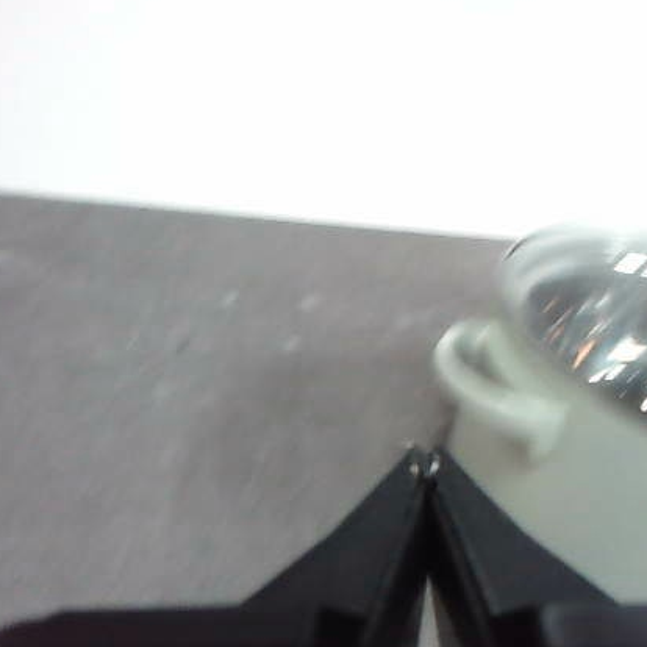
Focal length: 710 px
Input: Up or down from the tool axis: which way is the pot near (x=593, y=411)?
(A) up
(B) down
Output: B
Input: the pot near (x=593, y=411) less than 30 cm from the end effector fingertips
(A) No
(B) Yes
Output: B
